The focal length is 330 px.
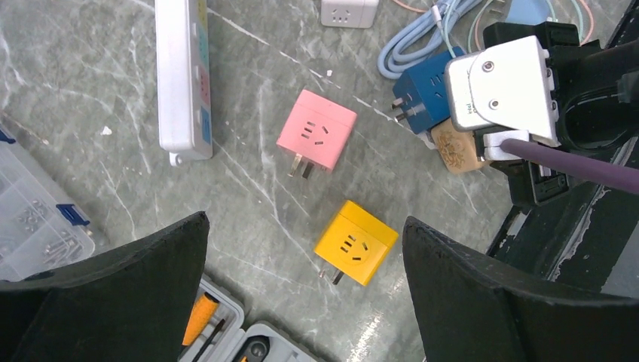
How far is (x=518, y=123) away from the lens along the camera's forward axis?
0.168 meters

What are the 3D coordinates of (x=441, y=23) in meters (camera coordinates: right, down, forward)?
(0.129, -0.168, 0.340)

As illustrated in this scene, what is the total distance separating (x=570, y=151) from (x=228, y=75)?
0.326 m

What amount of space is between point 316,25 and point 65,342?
0.377 meters

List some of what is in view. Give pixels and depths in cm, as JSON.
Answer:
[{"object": "pink cube adapter", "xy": [316, 130], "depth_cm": 30.5}, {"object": "white power strip", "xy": [182, 75], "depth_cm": 28.8}, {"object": "yellow cube adapter", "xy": [356, 241], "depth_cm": 30.0}]

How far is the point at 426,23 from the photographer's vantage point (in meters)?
0.353

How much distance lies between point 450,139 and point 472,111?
0.163 metres

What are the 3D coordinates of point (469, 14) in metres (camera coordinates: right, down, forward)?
(0.176, -0.196, 0.375)

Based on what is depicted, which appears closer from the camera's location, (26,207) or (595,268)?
(26,207)

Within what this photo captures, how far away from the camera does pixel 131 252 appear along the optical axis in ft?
0.311

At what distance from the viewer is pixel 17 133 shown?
36.1cm

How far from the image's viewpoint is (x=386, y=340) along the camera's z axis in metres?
0.353

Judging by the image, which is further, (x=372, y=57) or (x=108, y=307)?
(x=372, y=57)

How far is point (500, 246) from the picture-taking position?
1.180 feet

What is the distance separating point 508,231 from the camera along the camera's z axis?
1.184 ft

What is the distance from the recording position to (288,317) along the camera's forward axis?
1.159 feet

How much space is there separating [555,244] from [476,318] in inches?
14.23

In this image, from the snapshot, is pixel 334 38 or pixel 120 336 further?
pixel 334 38
